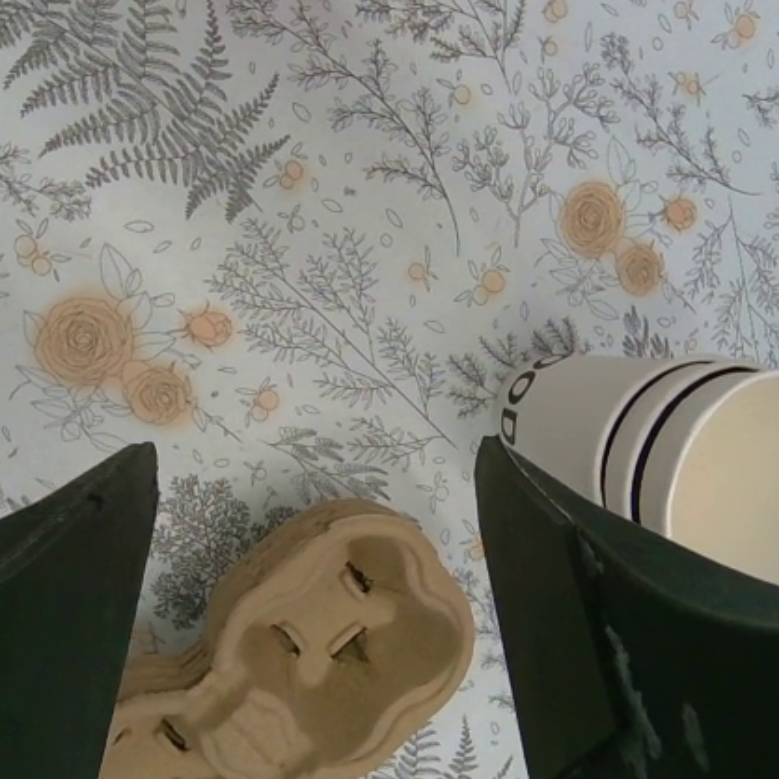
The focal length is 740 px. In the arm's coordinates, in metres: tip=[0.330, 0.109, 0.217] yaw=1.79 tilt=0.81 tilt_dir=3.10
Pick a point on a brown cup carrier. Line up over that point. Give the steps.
Brown cup carrier: at (336, 642)
Spot straight below the gripper: (207, 365)
Offset right in the picture ≈ 0.057 m
Offset up in the picture ≈ -0.131 m
Picture right, in the arm's axes = (cos(yaw), sin(yaw)) = (cos(1.79), sin(1.79)) = (-0.217, 0.976)
Picture up, in the arm's axes = (-sin(yaw), cos(yaw)) = (-0.976, -0.217)
Move = offset right * picture right + offset up * picture up = 0.057 * (-0.217, 0.976) + (-0.131) * (-0.976, -0.217) = (0.115, 0.084) m
Goal = tip + move = (0.330, 0.109) + (0.115, 0.084) = (0.445, 0.193) m
Length of the move = sqrt(0.115^2 + 0.084^2) = 0.142 m
Lined up before the move (within 0.02 m)? 0.142 >= 0.02, so no
